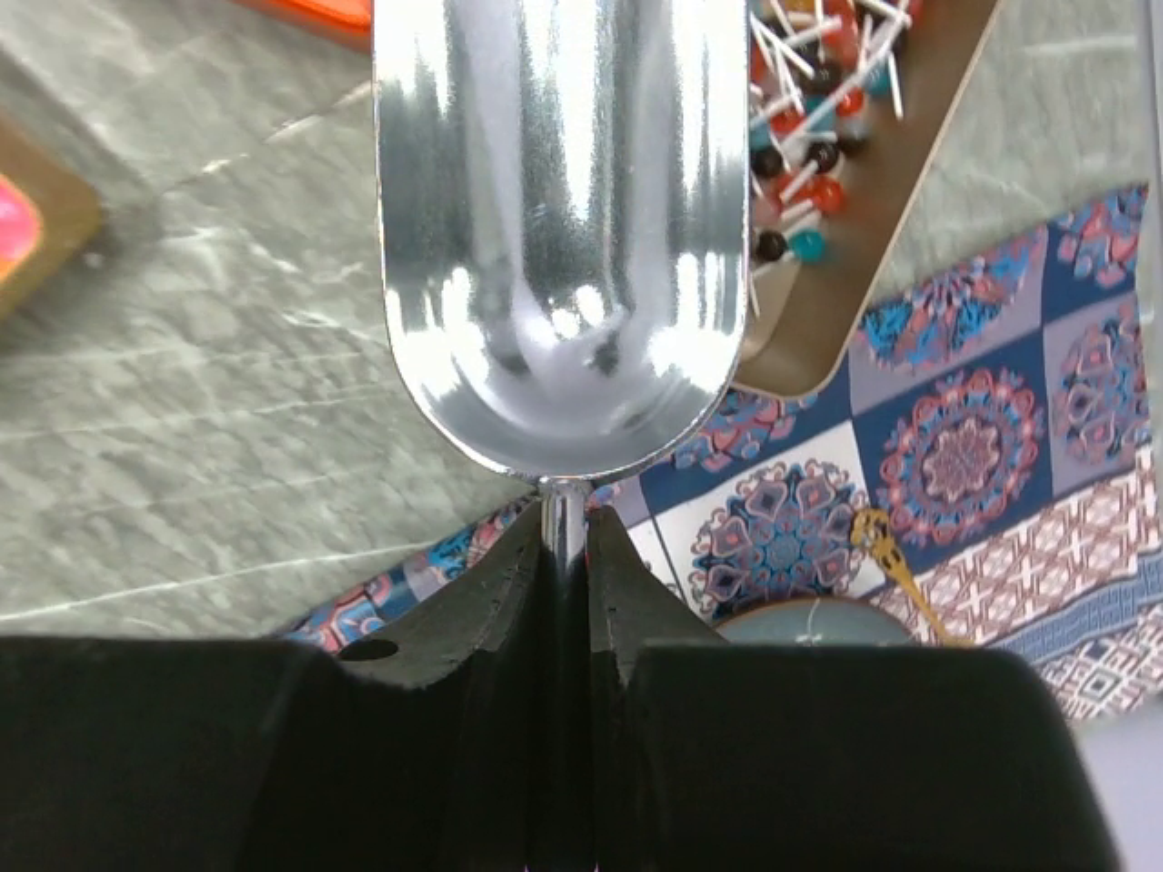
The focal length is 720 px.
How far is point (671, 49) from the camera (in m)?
0.103
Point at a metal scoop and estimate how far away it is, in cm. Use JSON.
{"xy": [564, 137], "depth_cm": 10.4}
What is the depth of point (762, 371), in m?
0.323
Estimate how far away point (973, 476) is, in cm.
40.5
